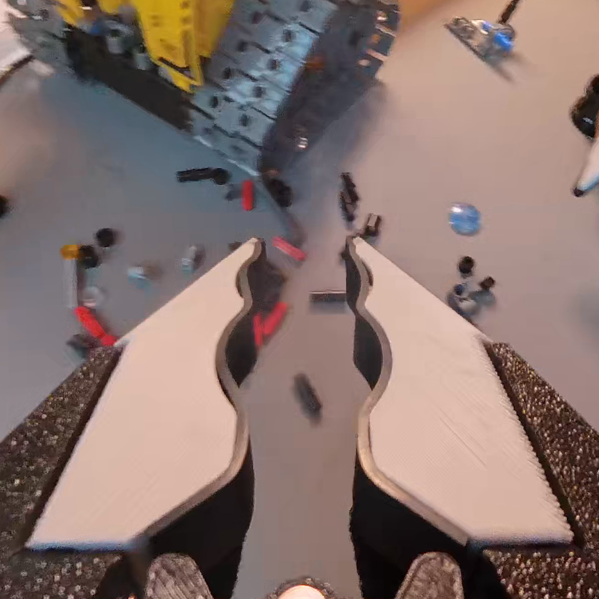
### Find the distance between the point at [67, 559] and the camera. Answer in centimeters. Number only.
6.2

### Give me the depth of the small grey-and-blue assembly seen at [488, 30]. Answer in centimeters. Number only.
29.5

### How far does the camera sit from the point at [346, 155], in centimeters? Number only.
25.9

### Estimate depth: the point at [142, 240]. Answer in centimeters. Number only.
22.6

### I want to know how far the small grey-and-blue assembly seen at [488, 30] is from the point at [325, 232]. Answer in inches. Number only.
6.9

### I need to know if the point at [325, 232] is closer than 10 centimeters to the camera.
No.

